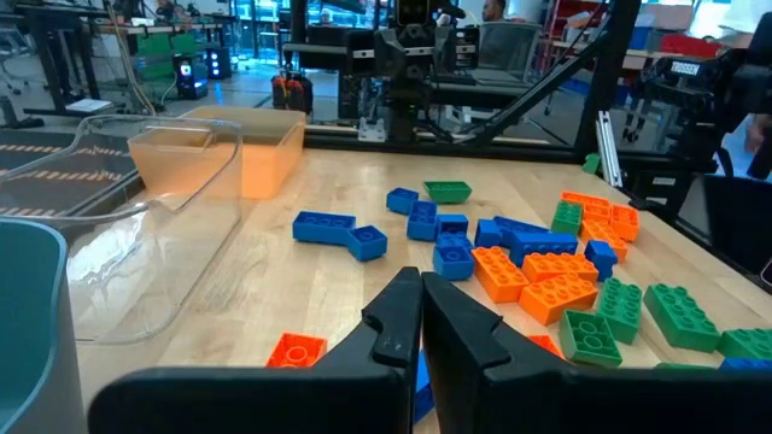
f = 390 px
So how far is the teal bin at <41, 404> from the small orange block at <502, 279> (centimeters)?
31.6 centimeters
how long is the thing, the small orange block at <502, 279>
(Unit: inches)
2.6 inches
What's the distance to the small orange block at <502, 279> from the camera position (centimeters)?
35.7 centimeters
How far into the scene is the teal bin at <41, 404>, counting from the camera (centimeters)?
15.9 centimeters
